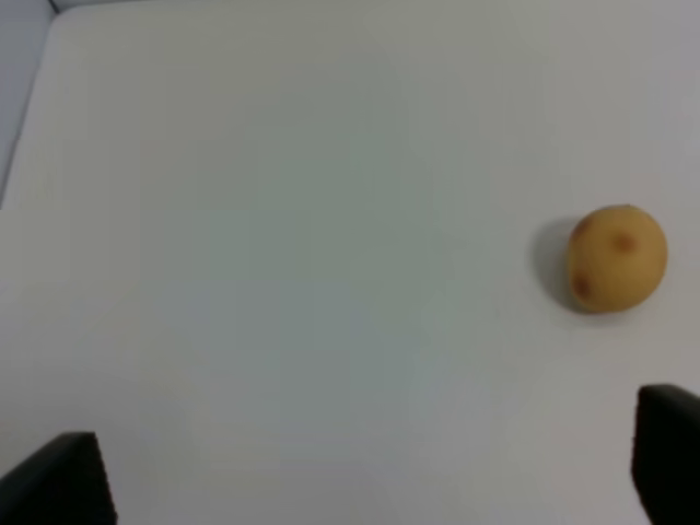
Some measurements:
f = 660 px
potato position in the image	(615, 259)
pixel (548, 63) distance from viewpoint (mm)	552
